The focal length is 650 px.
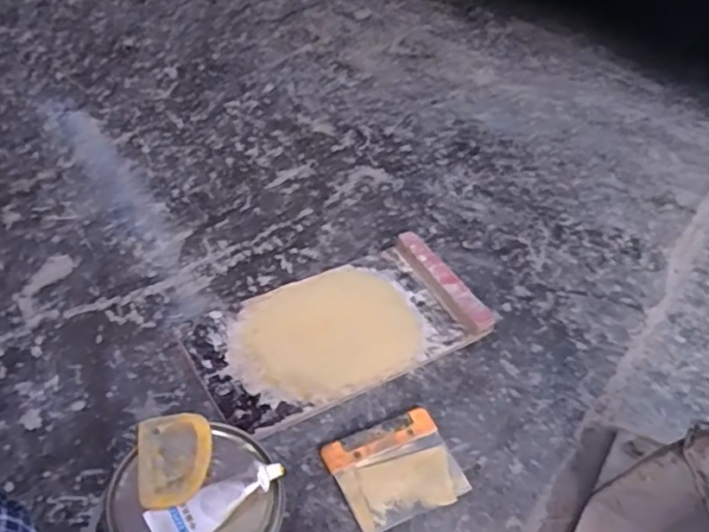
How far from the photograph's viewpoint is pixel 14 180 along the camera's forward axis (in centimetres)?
106.9

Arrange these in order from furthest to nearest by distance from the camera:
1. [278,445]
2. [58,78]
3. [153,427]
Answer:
[58,78] → [278,445] → [153,427]

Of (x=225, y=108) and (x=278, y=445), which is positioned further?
(x=225, y=108)

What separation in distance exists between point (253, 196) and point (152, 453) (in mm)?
608

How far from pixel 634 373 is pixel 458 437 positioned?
298 millimetres

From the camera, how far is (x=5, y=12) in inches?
56.44

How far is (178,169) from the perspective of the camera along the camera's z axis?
1.135 m

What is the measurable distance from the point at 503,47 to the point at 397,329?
939 millimetres

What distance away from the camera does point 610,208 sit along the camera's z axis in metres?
1.194

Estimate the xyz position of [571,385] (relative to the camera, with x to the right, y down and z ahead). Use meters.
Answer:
(0.305, 0.170, 0.907)

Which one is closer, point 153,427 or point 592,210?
point 153,427

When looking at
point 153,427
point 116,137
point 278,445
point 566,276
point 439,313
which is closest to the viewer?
point 153,427

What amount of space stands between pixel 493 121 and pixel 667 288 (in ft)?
1.616

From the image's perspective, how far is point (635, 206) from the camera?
1.209 meters

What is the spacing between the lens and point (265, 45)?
147.2cm

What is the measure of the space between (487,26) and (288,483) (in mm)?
1300

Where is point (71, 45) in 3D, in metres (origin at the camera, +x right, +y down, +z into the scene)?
(-0.586, -0.450, 1.373)

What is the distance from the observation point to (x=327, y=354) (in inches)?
33.82

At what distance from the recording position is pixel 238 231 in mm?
1044

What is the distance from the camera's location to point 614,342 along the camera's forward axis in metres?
0.971

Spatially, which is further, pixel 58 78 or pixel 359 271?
pixel 58 78

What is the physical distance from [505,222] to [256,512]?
73.8 centimetres

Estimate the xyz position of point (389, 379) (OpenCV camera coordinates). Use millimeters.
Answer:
(46, 155, 864)
